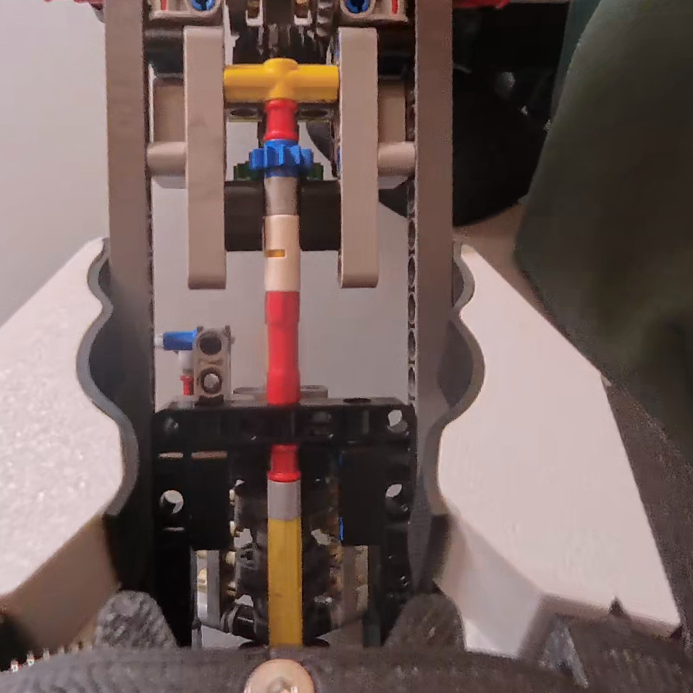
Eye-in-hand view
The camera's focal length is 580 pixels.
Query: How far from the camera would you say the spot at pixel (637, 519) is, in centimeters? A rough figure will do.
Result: Estimated at 8 centimeters.
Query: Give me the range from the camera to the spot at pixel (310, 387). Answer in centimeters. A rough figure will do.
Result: I'd estimate 13 centimeters.
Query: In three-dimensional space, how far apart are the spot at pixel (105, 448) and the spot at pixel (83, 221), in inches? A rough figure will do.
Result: Estimated: 8 inches.
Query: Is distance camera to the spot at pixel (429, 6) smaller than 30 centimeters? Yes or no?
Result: yes
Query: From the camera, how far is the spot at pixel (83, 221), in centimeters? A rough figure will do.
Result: It's about 25 centimeters away.
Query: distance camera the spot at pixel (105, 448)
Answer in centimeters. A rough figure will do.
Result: It's about 8 centimeters away.
